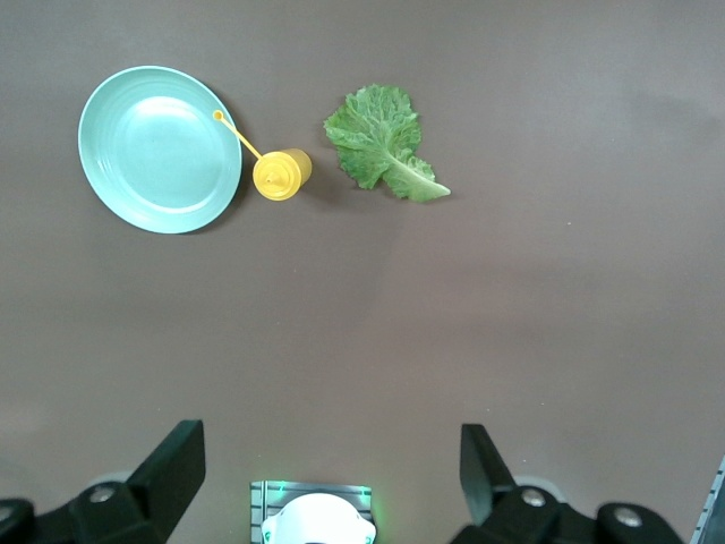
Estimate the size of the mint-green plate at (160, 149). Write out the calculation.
Actual size ≈ 19.7 cm
Edges: (105, 204), (214, 95)
Apparent size = √((214 - 105)² + (204 - 95)²) = 154 px
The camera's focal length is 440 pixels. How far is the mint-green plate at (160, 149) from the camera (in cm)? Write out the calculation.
Distance from the camera = focal length · actual size / apparent size = 440 · 19.7 / 154 = 56.3 cm
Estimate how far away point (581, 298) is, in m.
0.63
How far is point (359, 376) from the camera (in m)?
0.66
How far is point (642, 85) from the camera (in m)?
0.55
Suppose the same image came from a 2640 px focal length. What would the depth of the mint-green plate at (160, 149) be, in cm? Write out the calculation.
Distance from the camera = focal length · actual size / apparent size = 2640 · 19.7 / 154 = 337.7 cm
